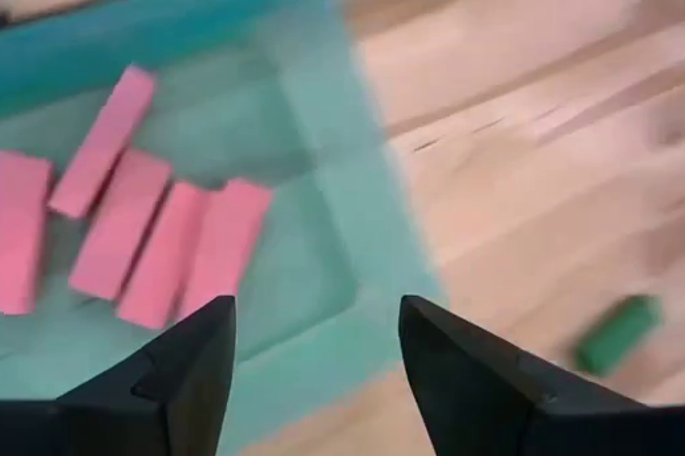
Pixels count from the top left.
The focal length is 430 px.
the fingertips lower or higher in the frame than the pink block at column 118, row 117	lower
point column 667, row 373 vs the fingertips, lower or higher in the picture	lower
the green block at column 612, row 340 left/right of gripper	right
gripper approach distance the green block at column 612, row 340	0.169 m
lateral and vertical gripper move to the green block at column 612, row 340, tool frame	right: 0.228 m; down: 0.116 m
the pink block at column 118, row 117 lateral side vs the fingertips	left
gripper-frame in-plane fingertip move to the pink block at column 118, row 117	left: 0.087 m; up: 0.042 m
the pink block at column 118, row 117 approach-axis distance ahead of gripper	0.112 m
